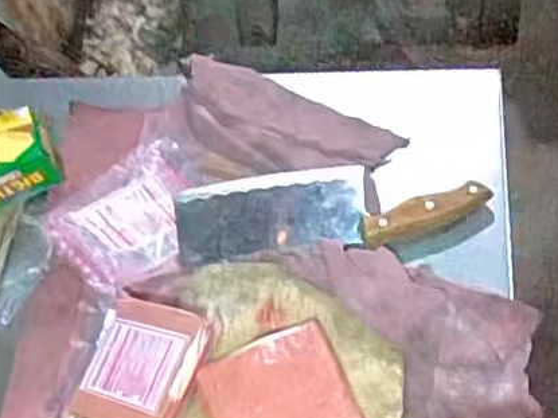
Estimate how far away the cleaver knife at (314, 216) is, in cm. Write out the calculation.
Opposite edges: (176, 228), (491, 199)
True size across the line of sight ≈ 28.4 cm
Size in the image = sqrt((491 - 176)^2 + (228 - 199)^2) = 316 px
Focal length ≈ 770 px
Distance = focal length * true size / size in the image = 770 * 28.4 / 316 = 69.2 cm
